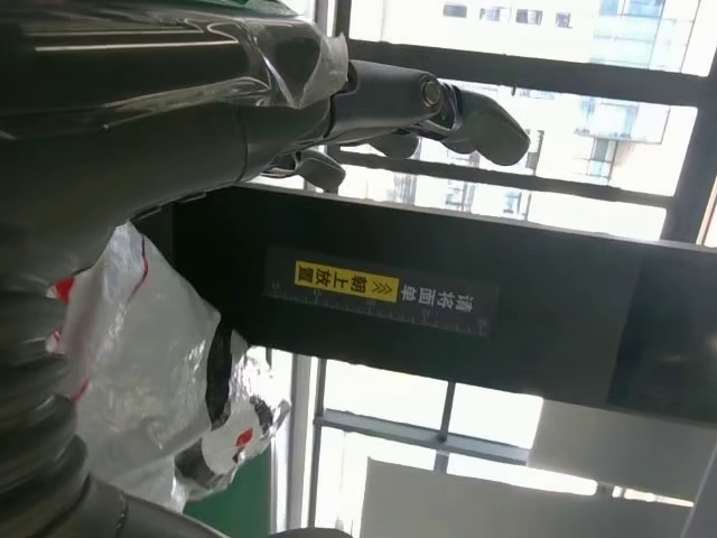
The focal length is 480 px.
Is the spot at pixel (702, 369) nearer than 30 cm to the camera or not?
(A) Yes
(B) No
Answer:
B
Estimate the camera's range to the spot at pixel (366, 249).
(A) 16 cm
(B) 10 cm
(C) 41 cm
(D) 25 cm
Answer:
C
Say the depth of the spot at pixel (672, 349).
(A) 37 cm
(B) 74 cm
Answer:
A
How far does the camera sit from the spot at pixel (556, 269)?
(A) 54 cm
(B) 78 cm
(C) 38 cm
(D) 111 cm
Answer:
C
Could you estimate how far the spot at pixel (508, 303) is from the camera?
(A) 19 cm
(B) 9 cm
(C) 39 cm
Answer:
C
